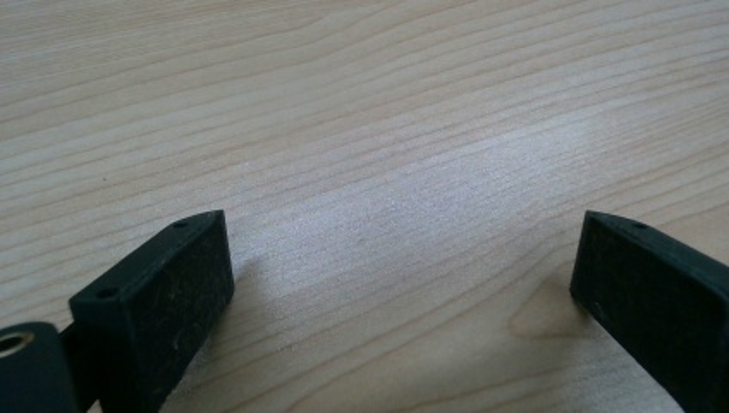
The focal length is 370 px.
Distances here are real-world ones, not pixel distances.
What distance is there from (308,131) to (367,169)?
0.080ft

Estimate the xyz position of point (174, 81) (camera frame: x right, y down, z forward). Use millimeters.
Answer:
(-69, -45, 134)

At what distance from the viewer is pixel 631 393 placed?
9.0 centimetres

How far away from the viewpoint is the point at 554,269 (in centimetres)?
10.4

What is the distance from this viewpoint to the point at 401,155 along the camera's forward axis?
4.74 inches

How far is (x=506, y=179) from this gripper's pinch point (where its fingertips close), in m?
0.038

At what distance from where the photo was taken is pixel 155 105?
12.9cm

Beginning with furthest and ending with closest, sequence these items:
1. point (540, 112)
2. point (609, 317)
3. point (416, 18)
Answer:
point (416, 18) → point (540, 112) → point (609, 317)

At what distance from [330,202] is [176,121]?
0.062m

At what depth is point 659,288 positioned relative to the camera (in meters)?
0.065

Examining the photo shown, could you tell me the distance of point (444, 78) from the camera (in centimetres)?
13.5

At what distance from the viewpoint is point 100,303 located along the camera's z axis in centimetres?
5.5

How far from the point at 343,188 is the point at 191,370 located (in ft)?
0.208

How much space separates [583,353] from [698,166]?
7.6 cm

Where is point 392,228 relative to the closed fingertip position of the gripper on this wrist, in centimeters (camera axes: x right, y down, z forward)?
(-0.1, -0.1, -0.4)

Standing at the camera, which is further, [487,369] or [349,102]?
[349,102]

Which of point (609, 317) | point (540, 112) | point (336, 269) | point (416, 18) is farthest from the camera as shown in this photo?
point (416, 18)

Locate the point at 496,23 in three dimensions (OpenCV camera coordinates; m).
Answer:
(0.053, -0.073, 0.148)

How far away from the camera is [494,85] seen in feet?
0.439

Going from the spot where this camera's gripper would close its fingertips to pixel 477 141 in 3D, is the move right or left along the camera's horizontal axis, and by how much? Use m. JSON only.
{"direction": "right", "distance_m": 0.027}

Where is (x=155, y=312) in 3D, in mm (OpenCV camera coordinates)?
(-35, 18, 62)

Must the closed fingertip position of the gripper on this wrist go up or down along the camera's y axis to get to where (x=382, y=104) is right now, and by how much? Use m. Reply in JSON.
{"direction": "up", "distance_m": 0.043}

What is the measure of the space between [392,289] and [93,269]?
0.084m

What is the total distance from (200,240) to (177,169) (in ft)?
0.175

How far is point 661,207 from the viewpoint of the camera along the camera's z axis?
0.112m

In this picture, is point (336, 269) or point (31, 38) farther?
point (31, 38)

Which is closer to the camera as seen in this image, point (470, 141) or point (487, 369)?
point (487, 369)
